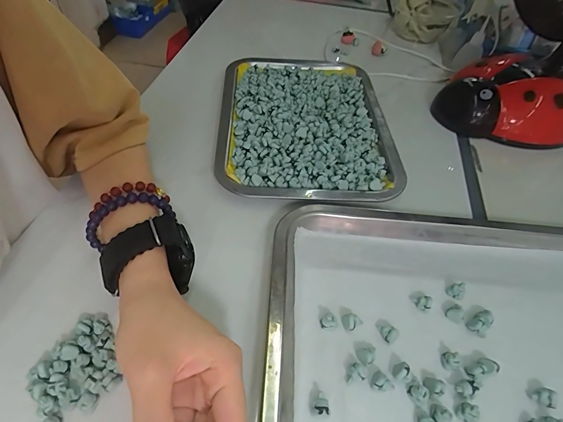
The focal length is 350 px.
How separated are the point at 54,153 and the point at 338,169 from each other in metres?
0.265

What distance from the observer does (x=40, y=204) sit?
0.298 meters

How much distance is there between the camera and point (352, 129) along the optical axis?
39.4 cm

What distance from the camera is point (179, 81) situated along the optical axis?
85.6 cm

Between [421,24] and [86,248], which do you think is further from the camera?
[421,24]

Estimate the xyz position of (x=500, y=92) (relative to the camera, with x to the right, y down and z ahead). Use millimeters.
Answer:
(269, -146, 445)

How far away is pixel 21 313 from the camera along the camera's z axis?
0.898 ft

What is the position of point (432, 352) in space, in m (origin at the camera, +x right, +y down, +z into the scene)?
(0.110, 0.104, 0.262)

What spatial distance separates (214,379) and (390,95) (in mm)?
522

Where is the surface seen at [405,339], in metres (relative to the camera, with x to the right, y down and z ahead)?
(0.091, 0.096, 0.264)

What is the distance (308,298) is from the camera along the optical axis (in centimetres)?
27.8

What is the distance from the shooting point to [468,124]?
1.516 feet

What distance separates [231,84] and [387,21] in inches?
17.22

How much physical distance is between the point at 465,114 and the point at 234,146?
0.990 feet

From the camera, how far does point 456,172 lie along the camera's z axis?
2.260ft

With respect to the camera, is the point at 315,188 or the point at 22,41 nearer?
the point at 22,41

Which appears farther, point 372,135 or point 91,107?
point 372,135

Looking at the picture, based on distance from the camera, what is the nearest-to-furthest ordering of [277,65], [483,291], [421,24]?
[483,291]
[277,65]
[421,24]

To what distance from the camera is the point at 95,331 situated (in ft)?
0.787

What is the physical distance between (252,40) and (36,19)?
60.8 cm

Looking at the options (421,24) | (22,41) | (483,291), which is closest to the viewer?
(22,41)

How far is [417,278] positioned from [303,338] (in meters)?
0.113

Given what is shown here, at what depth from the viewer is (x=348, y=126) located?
0.396 meters
